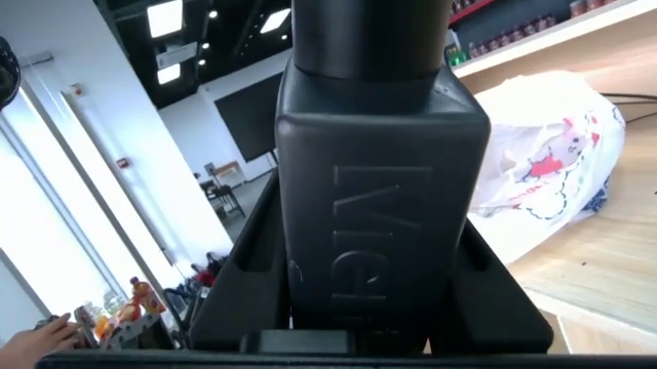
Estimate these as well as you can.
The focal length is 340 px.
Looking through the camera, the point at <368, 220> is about 64 millimetres away.
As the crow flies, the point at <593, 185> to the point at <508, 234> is 99 millimetres.
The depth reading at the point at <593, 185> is 347 millimetres.
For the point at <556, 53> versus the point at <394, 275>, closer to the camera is the point at <394, 275>.
